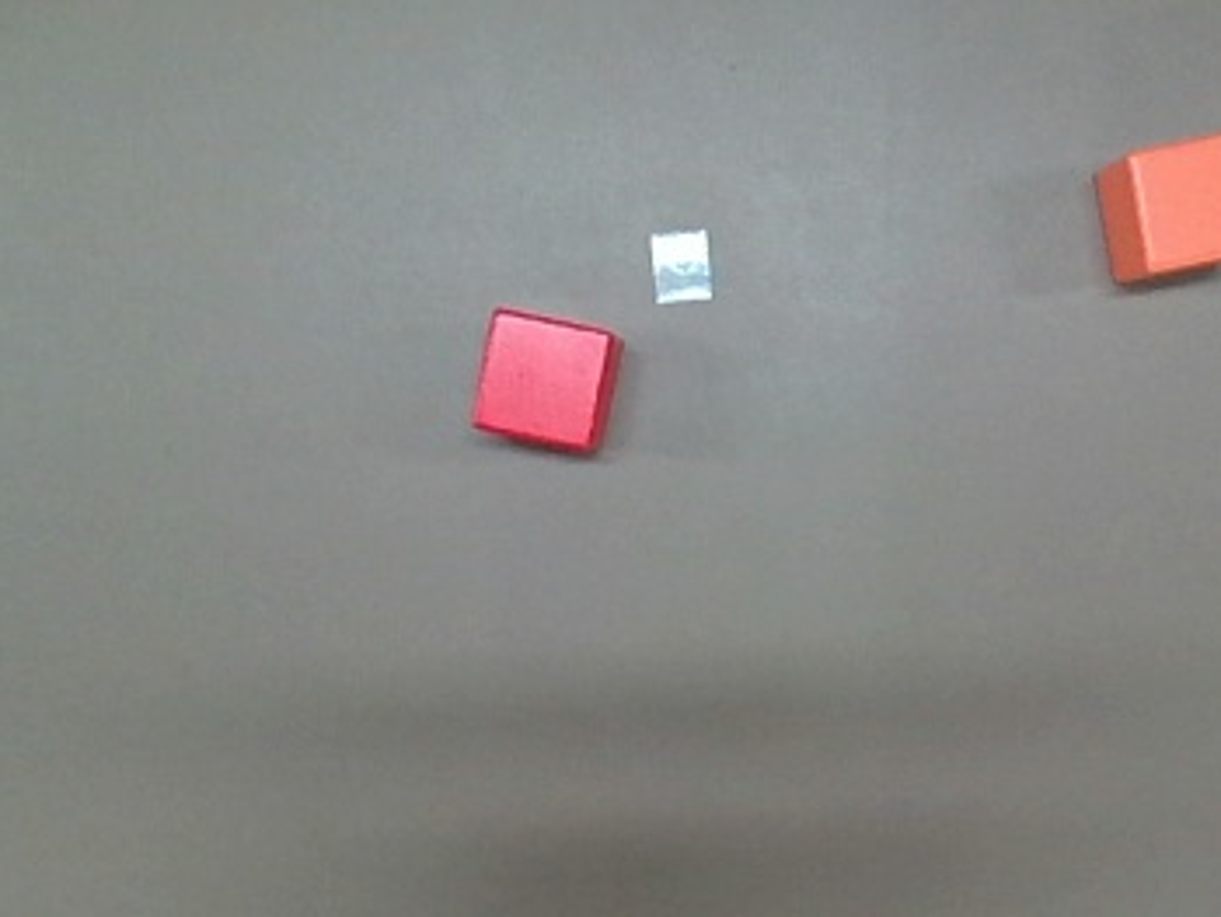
After trading the spots of the red block located at (1177, 203) and the small deep red matte cube located at (549, 367), which way would the small deep red matte cube located at (549, 367) have moved in the picture, right or left?
A) right
B) left

A) right

If the image's left-right axis were reversed, which side of the small deep red matte cube located at (549, 367) would the red block located at (1177, 203) be on: right or left?
A) right
B) left

B) left

